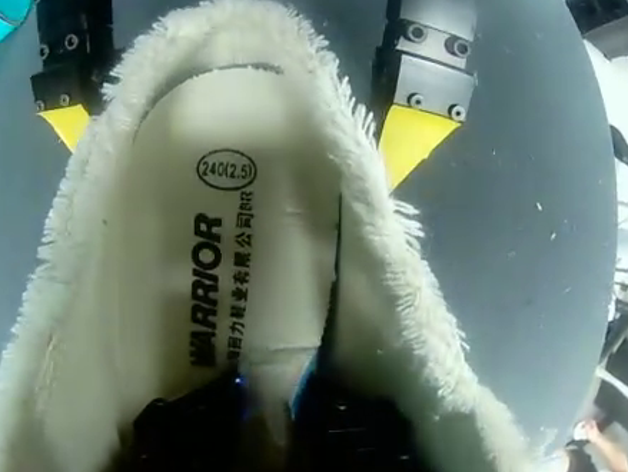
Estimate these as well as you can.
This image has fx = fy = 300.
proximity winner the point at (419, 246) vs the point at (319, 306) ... point at (319, 306)
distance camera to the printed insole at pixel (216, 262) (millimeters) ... 89
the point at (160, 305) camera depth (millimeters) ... 85
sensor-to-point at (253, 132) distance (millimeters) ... 79
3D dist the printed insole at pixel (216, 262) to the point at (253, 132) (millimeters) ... 41
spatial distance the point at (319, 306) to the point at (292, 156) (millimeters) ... 44
